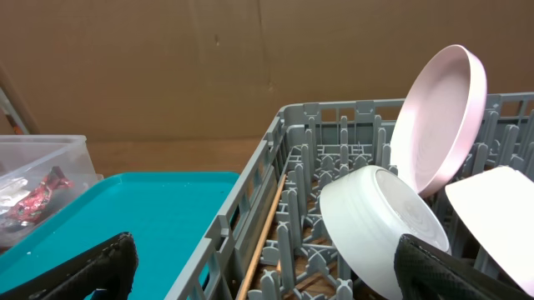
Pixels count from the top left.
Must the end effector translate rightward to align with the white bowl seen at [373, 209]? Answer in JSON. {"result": true}
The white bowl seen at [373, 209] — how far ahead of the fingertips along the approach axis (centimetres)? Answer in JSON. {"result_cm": 9.1}
